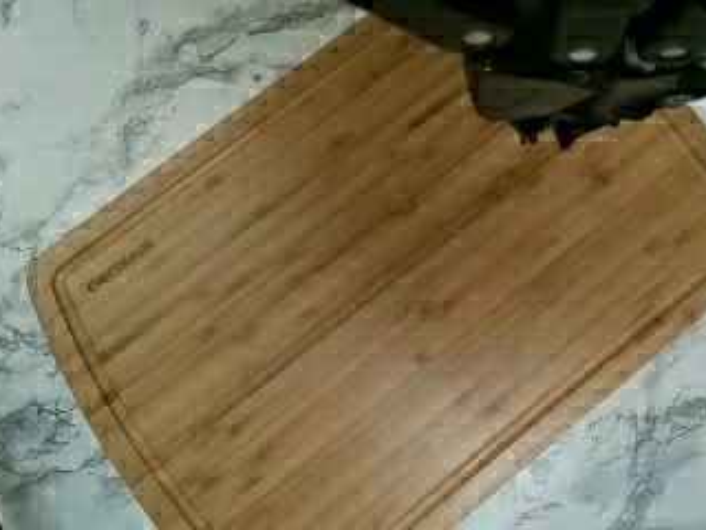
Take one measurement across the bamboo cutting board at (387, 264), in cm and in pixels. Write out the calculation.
Real span ~ 29.4 cm
Endpoints: (262, 93), (530, 460)
Span in pixels = sqrt((530 - 262)**2 + (460 - 93)**2) = 454 px
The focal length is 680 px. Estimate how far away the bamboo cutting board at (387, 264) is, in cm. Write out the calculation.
Distance from the camera = focal length * real span / span in pixels = 680 * 29.4 / 454 = 44.0 cm
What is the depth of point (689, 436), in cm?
41.6
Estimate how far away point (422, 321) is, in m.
0.42
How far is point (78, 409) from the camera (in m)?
0.42
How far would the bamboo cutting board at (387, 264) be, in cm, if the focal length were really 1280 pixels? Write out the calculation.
Distance from the camera = focal length * real span / span in pixels = 1280 * 29.4 / 454 = 82.9 cm
